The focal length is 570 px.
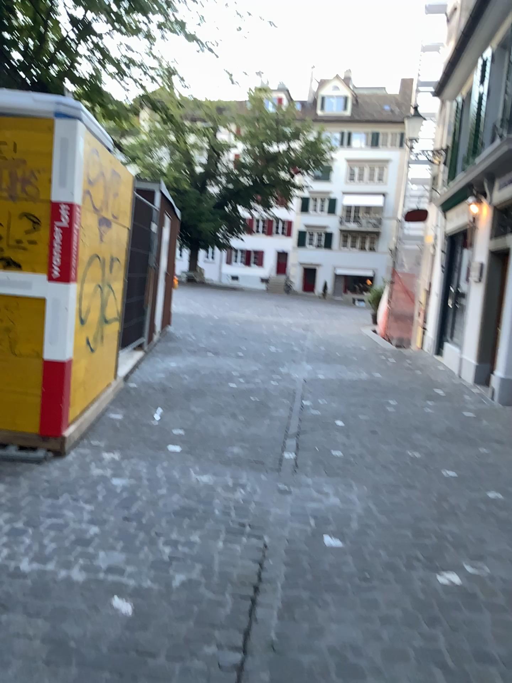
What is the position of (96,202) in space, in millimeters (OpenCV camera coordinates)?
(-1267, -1045, 4523)

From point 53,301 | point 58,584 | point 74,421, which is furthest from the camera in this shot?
point 74,421

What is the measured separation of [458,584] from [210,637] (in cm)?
114

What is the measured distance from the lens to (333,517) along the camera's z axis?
3.04m

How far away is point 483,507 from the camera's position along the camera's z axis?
324 centimetres

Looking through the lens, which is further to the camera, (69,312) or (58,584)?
(69,312)

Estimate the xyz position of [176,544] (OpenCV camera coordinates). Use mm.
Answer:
(-376, 1000, 2703)

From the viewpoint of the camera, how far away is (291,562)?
2.58 meters

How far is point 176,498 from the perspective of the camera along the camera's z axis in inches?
129

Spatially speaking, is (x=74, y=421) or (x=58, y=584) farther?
(x=74, y=421)

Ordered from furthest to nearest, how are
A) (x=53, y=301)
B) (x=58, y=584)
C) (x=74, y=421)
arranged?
(x=74, y=421)
(x=53, y=301)
(x=58, y=584)

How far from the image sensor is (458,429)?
486 centimetres

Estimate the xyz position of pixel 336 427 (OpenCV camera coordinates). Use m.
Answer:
(0.69, 0.79, 4.83)

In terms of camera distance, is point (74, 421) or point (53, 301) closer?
point (53, 301)

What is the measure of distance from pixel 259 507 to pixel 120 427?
1903 mm

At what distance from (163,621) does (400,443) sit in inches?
107

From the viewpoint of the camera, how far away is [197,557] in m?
2.59

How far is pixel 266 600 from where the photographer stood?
2.28m

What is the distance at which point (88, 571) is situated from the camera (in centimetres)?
238

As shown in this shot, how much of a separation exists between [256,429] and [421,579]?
254 cm

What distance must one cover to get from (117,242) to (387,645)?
3641 millimetres

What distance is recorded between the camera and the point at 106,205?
455cm

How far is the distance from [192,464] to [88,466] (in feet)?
2.42
